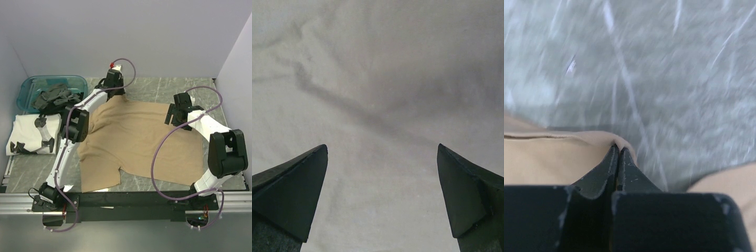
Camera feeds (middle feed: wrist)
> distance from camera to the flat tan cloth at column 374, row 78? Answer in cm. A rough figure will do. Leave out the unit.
19
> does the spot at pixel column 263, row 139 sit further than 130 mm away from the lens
yes
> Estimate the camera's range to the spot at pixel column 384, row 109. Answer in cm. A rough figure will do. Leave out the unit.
19
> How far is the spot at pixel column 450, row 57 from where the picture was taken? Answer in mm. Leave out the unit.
173
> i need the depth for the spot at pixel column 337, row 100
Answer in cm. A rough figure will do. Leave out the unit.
19
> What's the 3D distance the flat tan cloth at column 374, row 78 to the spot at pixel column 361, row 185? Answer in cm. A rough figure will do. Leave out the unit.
11
